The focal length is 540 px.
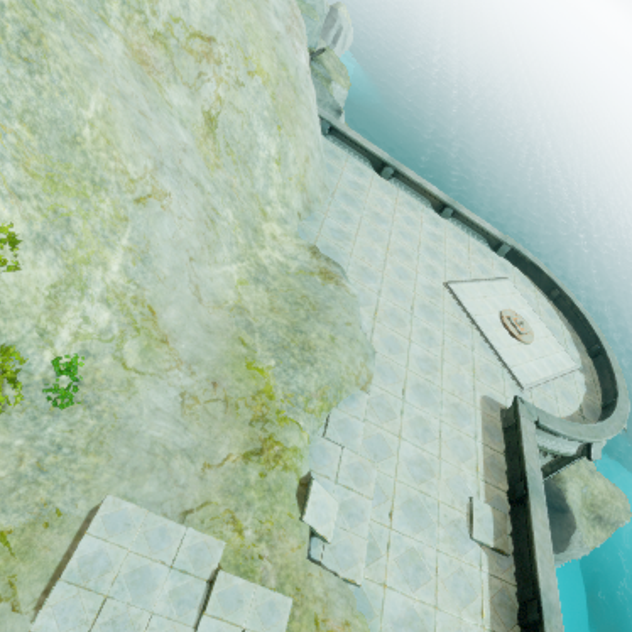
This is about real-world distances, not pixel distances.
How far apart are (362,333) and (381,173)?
39.4 ft

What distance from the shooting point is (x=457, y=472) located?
1597 cm

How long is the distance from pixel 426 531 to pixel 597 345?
16.6 m

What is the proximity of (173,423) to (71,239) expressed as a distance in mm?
4431

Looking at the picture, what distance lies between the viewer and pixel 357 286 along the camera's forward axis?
19728 millimetres

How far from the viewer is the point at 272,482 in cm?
1213

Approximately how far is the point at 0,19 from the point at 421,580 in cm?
1500

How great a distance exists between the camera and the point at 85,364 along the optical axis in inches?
458

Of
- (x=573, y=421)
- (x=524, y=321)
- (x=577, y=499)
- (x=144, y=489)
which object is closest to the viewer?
(x=144, y=489)

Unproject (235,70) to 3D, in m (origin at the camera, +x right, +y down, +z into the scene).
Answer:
(-2.49, -7.98, 18.31)

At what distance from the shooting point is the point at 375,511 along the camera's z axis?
13.6 m

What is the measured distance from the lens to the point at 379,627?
11.6 m

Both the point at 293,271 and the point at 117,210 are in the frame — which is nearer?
the point at 117,210

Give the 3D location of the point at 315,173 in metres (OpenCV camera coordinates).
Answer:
(0.10, -5.65, 21.89)

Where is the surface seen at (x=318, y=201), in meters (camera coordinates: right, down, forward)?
(0.23, -4.52, 21.88)

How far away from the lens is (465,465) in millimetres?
16339

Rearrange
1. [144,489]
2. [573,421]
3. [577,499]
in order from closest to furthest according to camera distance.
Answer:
[144,489] < [573,421] < [577,499]

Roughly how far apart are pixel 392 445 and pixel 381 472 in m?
1.11

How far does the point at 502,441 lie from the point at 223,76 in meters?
15.2

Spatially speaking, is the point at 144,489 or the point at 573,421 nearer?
the point at 144,489

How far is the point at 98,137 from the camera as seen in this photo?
12.9 meters

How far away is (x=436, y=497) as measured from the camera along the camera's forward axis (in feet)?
48.9

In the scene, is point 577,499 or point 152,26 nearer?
point 152,26
